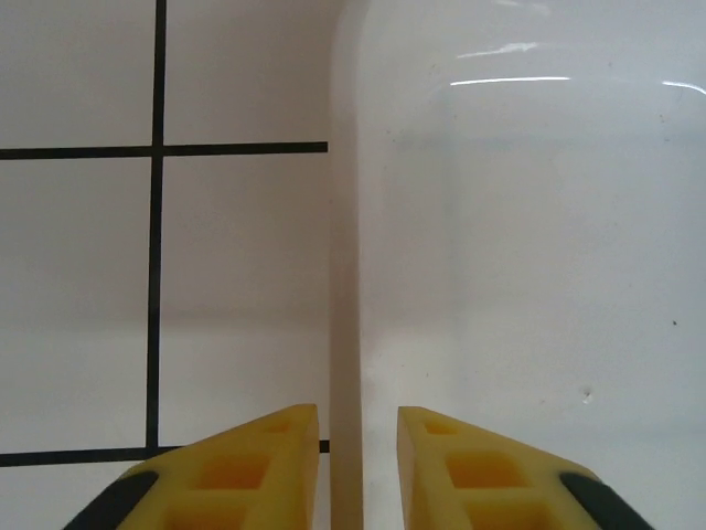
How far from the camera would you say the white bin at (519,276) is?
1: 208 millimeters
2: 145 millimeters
2
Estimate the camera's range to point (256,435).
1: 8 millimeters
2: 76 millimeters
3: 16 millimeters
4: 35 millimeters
2
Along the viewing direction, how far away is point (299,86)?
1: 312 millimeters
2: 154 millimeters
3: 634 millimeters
2
